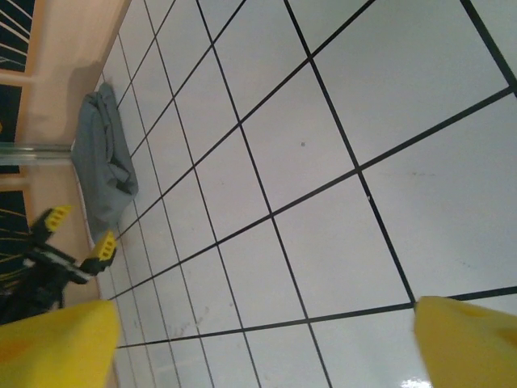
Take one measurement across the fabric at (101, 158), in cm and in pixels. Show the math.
Actual size ≈ 22.6 cm
Edge pixels: (86, 96), (117, 221)
Size in pixels = √((117 - 86)² + (221 - 96)²) = 129 px
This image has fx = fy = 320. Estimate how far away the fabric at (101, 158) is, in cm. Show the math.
Depth = focal length · actual size / size in pixels = 320 · 22.6 / 129 = 56.1 cm
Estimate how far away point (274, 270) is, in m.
0.307
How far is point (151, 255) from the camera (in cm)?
50.8
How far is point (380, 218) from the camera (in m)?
0.226
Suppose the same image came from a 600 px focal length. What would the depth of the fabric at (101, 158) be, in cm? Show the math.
Depth = focal length · actual size / size in pixels = 600 · 22.6 / 129 = 105.1 cm
